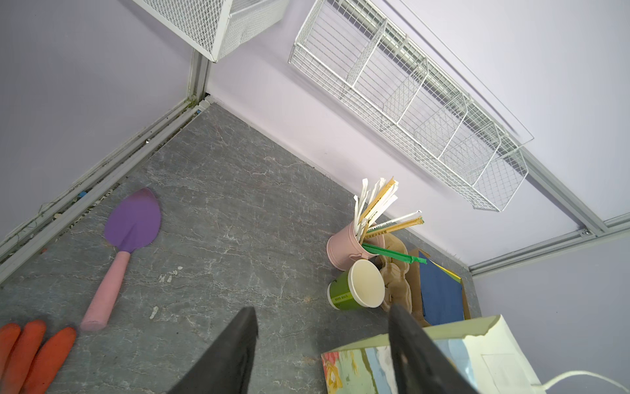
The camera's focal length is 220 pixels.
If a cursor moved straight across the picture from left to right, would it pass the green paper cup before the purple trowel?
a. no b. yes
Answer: a
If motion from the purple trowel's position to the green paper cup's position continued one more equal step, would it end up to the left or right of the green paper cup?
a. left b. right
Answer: b
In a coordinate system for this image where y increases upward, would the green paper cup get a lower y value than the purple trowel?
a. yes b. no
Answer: a
